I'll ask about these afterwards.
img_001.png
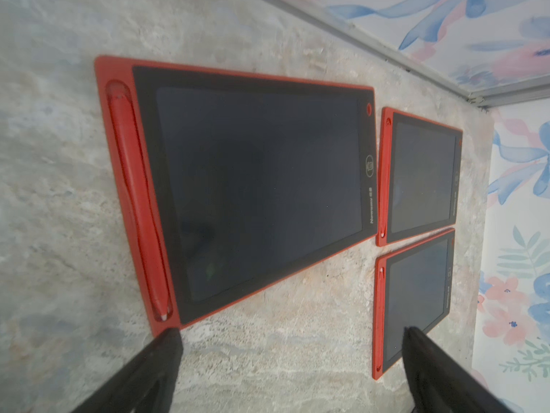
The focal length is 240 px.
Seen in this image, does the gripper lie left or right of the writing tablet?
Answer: left
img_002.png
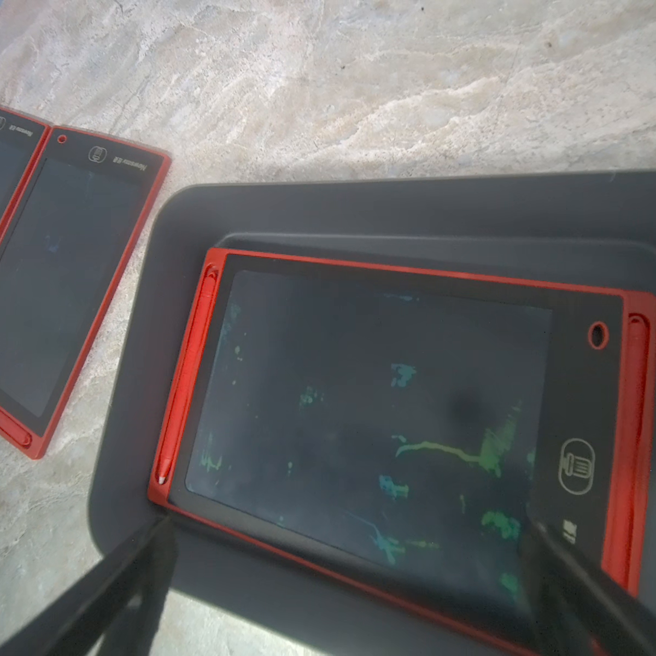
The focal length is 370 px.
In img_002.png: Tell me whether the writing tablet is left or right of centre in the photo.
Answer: left
